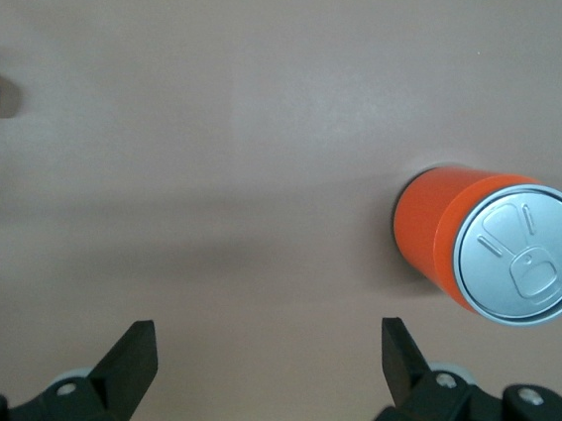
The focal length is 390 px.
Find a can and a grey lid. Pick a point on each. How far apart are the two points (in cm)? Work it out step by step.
Can: at (503, 242), depth ≈ 42.9 cm
Grey lid: at (524, 243), depth ≈ 43.0 cm
Offset across the image ≈ 2.5 cm
Depth offset = 43.0 - 42.9 = 0.1 cm
Total distance = sqrt(offset across the image^2 + depth offset^2) = sqrt(2.5^2 + 0.1^2) = 2.5 cm
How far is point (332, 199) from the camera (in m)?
0.619
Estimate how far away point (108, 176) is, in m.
0.599
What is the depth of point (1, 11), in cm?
56.8
